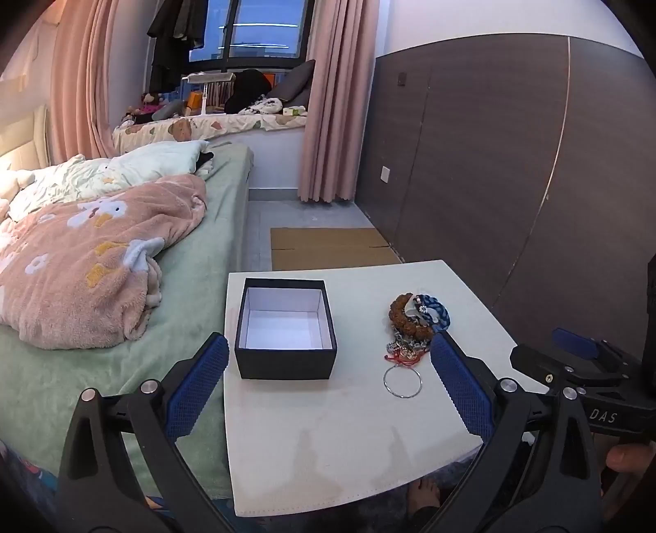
Identify whichever of the surface at (359, 197) and the surface at (485, 252) lies farther from the camera.
Answer:
surface at (359, 197)
the surface at (320, 338) vs the surface at (315, 362), which is further away
Answer:
surface at (320, 338)
Please tell me the depth of the surface at (408, 103) as seen from the camera. [cm] Digits only.
Answer:
114.1
Between the surface at (292, 60) and the surface at (437, 278), what's closest to the camera?
Answer:
surface at (437, 278)
I'm wondering how far the surface at (485, 252) is from the surface at (408, 103). [cm] Digits only.
Answer:
92.7
I'd like to know the distance between the surface at (315, 362) and the surface at (359, 197). [cm] Digits only.
Answer:
176.7
Between the surface at (292, 60) and the surface at (320, 338), what's the distance in cm? Digits only.
Answer:
281.2
